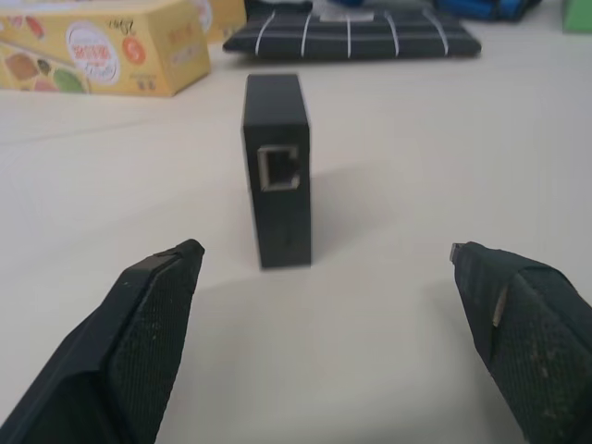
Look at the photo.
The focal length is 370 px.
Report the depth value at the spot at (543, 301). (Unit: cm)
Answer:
~6.5 cm
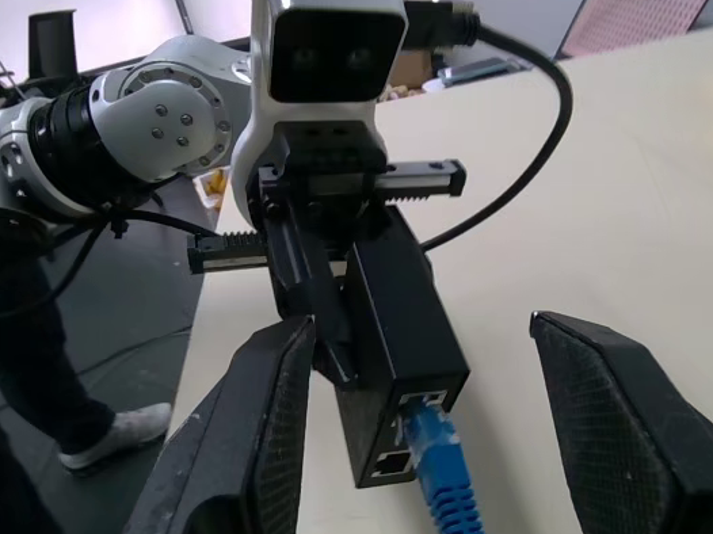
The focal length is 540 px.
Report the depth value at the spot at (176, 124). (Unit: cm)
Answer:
~25.3 cm
